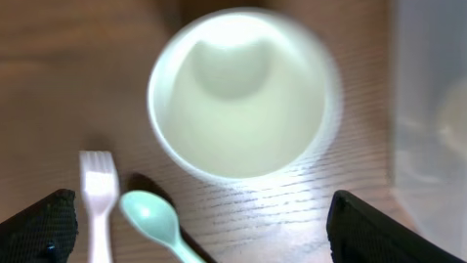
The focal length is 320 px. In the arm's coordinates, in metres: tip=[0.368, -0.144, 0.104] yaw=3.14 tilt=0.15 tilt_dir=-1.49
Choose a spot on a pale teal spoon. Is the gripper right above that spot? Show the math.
Pale teal spoon: pixel (148, 211)
Going straight down, the gripper lands at: (197, 147)
Gap right in the picture ≈ -0.037 m
Gap up in the picture ≈ -0.093 m
Picture right, in the arm's axes = (cos(yaw), sin(yaw)) = (cos(3.14), sin(3.14)) = (-1.000, 0.002)
Picture up, in the arm's axes = (-sin(yaw), cos(yaw)) = (-0.002, -1.000)
Move = gap right · picture right + gap up · picture up = -0.037 · (-1.000, 0.002) + (-0.093) · (-0.002, -1.000) = (0.037, 0.093) m
New position = tip + move = (0.368, -0.144) + (0.037, 0.093) = (0.405, -0.051) m
Length of the move = √(0.037² + 0.093²) = 0.100 m
Lined up (within 0.02 m)? 0.100 ≥ 0.02, so no
